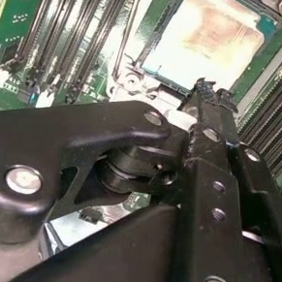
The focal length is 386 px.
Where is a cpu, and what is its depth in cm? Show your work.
Location: (207, 36)
Opposite edges: (182, 86), (235, 1)
Apparent span = sqrt((235 - 182)^2 + (86 - 1)^2) = 100 px
Physical span ≈ 4.8 cm
Depth = focal length * physical span / apparent span = 386 * 4.8 / 100 = 18.5 cm
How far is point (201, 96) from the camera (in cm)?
15.4
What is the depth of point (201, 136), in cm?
12.3
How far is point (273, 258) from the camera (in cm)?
8.5
